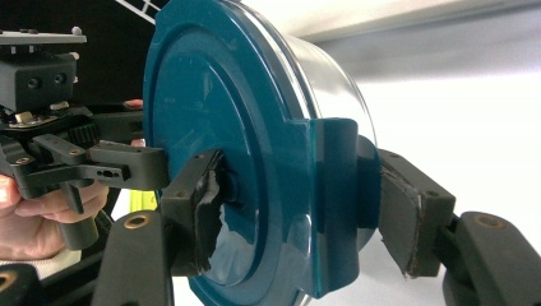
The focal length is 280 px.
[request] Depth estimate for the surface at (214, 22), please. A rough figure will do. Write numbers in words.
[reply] four inches
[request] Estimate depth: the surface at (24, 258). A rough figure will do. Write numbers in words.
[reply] nine inches
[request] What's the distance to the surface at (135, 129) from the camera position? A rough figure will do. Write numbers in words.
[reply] eight inches
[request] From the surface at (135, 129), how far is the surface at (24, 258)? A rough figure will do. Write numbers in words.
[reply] six inches
